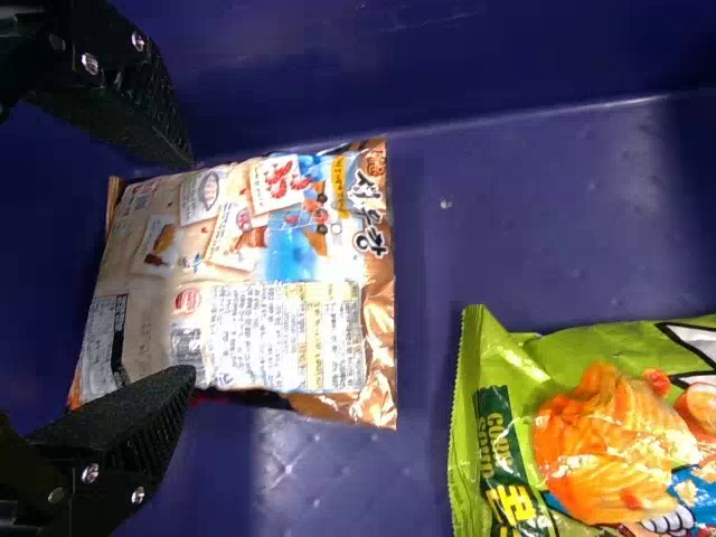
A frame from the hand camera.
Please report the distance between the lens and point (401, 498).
~25.0 centimeters.
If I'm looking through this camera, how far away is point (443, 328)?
~26.8 centimeters.
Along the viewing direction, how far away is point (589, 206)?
~26.6 centimeters.
